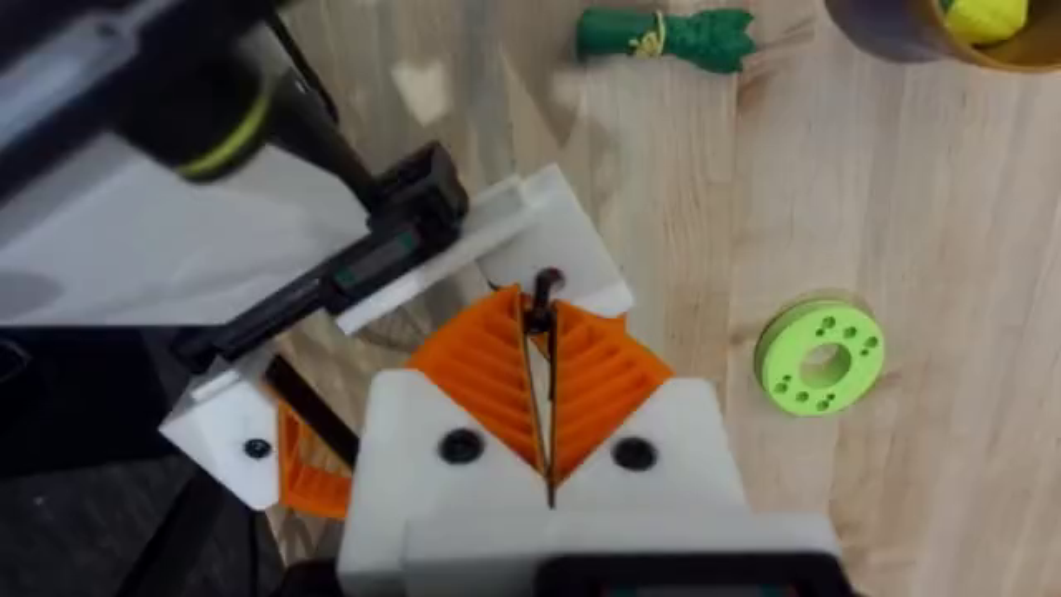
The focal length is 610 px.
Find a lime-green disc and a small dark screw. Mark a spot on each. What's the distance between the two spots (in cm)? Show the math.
Lime-green disc: at (819, 349), depth ≈ 44.3 cm
Small dark screw: at (632, 453), depth ≈ 14.0 cm
Difference in the image plane ≈ 18.4 cm
Depth difference = 44.3 − 14.0 = 30.3 cm
Straight-line distance = √(difference in the image plane² + depth difference²) = √(18.4² + 30.3²) = 35.4 cm
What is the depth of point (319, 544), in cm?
48.0
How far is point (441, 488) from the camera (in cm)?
12.8
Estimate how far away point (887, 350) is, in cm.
45.0
